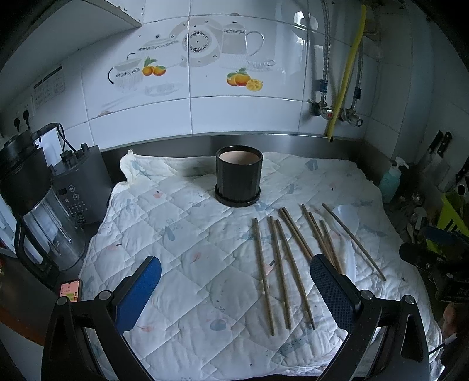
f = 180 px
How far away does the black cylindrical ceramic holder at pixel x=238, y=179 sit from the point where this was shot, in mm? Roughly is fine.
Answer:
373 mm
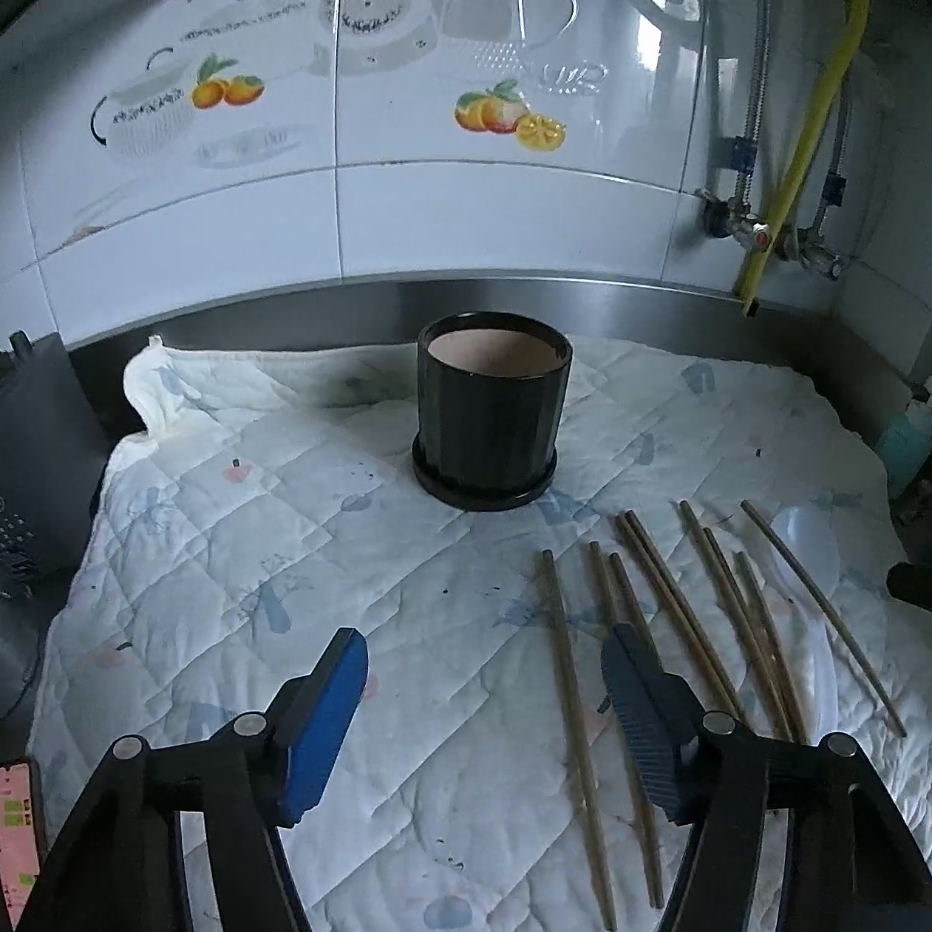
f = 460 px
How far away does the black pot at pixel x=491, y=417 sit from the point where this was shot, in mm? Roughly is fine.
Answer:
276 mm
